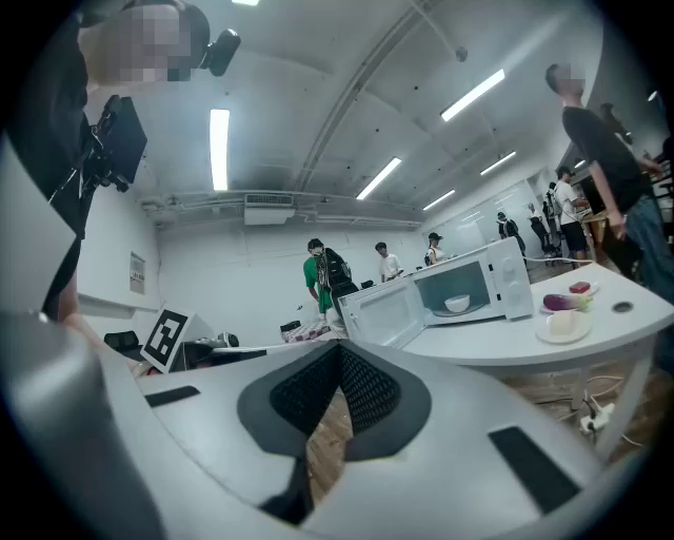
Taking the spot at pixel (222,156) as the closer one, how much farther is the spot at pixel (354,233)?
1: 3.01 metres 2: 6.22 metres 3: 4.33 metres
1
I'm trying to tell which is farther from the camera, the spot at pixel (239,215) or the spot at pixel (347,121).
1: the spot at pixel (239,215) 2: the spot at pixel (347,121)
1
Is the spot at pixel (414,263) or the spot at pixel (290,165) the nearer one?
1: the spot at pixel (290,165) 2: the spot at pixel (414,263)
1
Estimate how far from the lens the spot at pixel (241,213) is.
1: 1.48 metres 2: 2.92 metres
2
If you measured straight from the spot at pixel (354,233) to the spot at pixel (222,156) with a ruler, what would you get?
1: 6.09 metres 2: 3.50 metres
2
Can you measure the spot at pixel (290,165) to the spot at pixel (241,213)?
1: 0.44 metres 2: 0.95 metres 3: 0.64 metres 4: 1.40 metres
4
